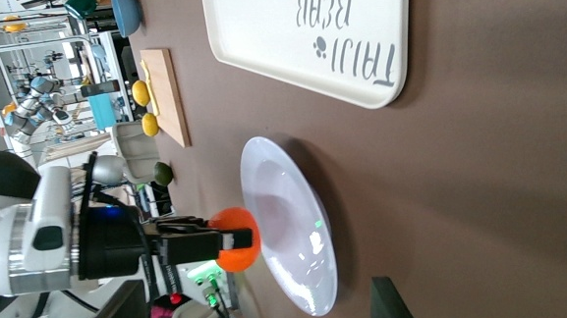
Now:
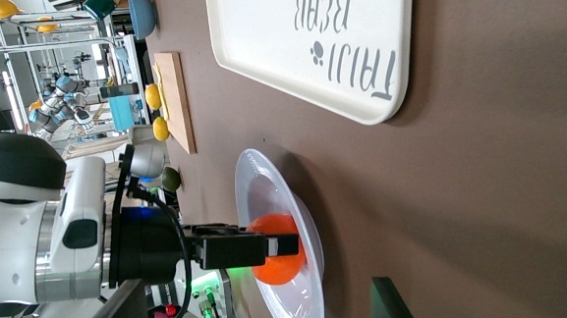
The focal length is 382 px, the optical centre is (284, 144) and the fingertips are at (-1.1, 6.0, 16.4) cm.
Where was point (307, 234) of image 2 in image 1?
[318, 209]
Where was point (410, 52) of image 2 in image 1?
[408, 44]
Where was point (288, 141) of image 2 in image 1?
[292, 128]
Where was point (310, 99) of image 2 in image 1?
[313, 88]
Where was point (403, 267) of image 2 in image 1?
[407, 230]
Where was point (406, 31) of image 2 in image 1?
[404, 26]
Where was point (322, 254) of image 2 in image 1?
[330, 229]
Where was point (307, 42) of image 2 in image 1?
[309, 38]
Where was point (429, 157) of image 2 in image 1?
[428, 133]
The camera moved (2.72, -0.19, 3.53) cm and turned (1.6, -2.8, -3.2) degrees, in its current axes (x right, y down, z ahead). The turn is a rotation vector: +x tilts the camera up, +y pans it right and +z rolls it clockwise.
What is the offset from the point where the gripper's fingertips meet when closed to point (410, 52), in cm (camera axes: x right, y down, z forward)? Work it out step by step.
In image 1: (408, 44)
Lens distortion: small
Corrected for the turn = (408, 44) rotated by (-1.6, 2.8, 3.2) degrees = (433, 61)
Shift in x = 433 - 410 = 23 px
Pixels from centre = 433 - 284 = 149 px
Depth = (focal length * move right - pixels from centre * move ahead) / shift = (382 * 2.72 - 149 * 3.53) / 23 = (1039.04 - 525.97) / 23 = 513.07 / 23 = 22.3 cm
Right of the camera = (x - centre x) * depth / focal length = (410 - 284) * 22.3 / 382 = 7.4 cm
Down from the camera = (y - centre y) * depth / focal length = (52 - 144) * 22.3 / 382 = -5.4 cm
From the fingertips = (right, down, depth) - fingertips = (7.4, -5.4, 22.3) - (-1.1, 6.0, 16.4) = (8.5, -11.4, 5.9) cm
Between the fingers? no
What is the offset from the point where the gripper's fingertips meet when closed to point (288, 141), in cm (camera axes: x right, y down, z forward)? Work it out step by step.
In image 1: (292, 128)
Lens distortion: small
Corrected for the turn = (292, 128) rotated by (-1.6, 2.8, 3.2) degrees = (311, 140)
Shift in x = 311 - 288 = 23 px
Pixels from centre = 311 - 284 = 27 px
Depth = (focal length * move right - pixels from centre * move ahead) / shift = (382 * 2.72 - 27 * 3.53) / 23 = (1039.04 - 95.31) / 23 = 943.73 / 23 = 41.0 cm
Right of the camera = (x - centre x) * depth / focal length = (288 - 284) * 41.0 / 382 = 0.4 cm
Down from the camera = (y - centre y) * depth / focal length = (141 - 144) * 41.0 / 382 = -0.3 cm
From the fingertips = (right, down, depth) - fingertips = (0.4, -0.3, 41.0) - (-1.1, 6.0, 16.4) = (1.5, -6.3, 24.6) cm
Between the fingers? no
